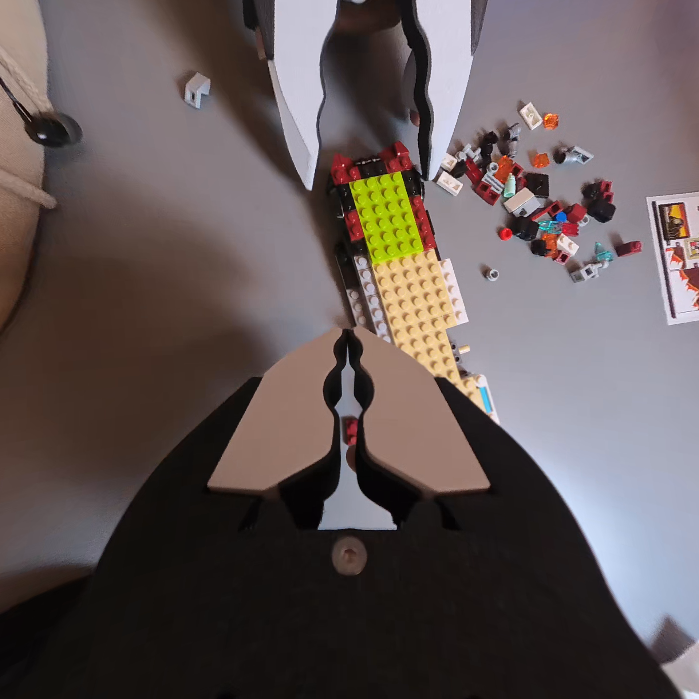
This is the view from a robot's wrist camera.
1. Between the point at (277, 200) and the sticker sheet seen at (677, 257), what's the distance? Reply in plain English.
Measured in 3D, the distance from the point at (277, 200) to the sticker sheet seen at (677, 257) is 12 inches.
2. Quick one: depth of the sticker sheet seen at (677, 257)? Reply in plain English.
From the lens, the sticker sheet seen at (677, 257) is about 9 inches away.
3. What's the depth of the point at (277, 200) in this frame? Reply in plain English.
The distance from the camera to the point at (277, 200) is 7 inches.
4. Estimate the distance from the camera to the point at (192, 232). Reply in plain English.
From the viewpoint of this photo, the point at (192, 232) is 7 inches away.
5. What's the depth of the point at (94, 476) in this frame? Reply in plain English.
From where the picture was taken, the point at (94, 476) is about 6 inches away.
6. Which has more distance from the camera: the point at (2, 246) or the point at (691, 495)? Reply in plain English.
Comparing the point at (691, 495) with the point at (2, 246), the object at greater depth is the point at (691, 495).
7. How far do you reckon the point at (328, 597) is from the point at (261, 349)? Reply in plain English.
A straight line from the point at (328, 597) to the point at (261, 349) would be 6 inches long.
